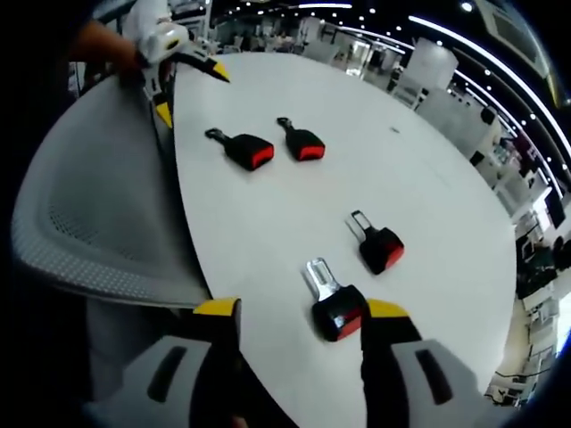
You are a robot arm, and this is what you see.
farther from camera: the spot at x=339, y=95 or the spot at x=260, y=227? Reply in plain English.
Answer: Looks like the spot at x=339, y=95.
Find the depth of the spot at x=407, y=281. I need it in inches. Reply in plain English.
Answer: I'd estimate 8.3 inches.
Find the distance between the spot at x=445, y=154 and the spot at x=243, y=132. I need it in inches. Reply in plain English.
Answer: approx 28.8 inches
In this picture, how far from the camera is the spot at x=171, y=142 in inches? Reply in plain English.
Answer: It's roughly 12.2 inches from the lens.
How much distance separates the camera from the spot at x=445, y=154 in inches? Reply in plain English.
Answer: 20.8 inches or so.
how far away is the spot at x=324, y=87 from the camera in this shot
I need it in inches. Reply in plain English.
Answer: Maybe 24.6 inches.
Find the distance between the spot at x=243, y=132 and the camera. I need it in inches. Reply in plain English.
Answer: About 13.1 inches.
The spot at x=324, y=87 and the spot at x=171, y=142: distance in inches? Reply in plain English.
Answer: I'd say 24.4 inches.
